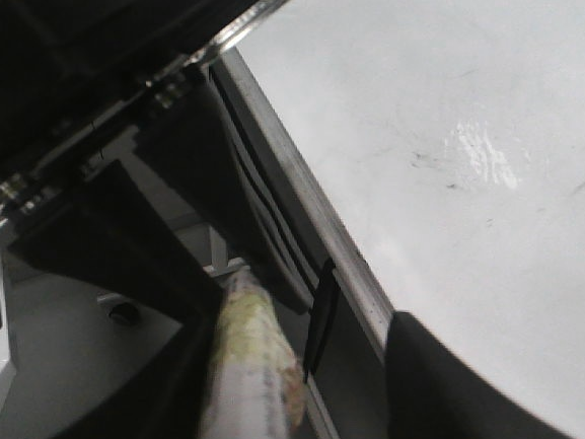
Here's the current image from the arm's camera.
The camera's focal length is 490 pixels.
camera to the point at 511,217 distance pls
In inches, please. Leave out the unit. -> 10.5
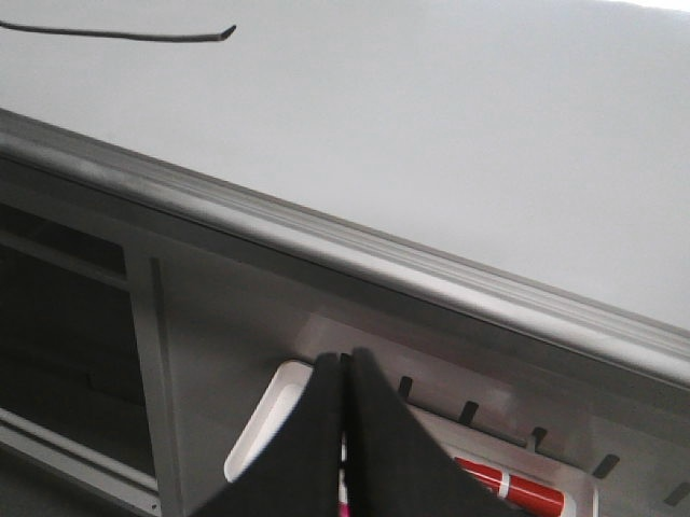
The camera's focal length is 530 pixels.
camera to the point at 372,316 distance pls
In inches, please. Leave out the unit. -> 10.4
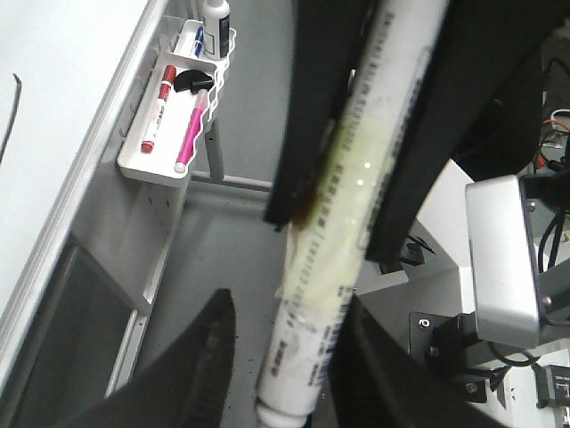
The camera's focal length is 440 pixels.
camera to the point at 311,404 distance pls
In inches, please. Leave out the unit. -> 3.8
